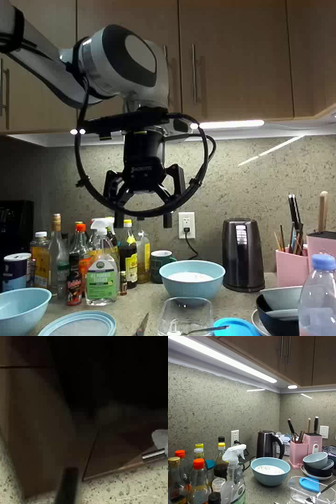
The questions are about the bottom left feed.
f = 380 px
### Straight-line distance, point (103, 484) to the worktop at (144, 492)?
5.1 centimeters

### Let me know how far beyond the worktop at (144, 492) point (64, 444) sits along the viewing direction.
45.8 centimeters

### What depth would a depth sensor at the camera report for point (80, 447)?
93.1 centimeters

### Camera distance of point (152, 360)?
121.0 centimeters

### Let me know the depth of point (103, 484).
45.8 centimeters

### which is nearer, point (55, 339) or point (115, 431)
point (115, 431)

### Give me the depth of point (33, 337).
99.0 centimeters

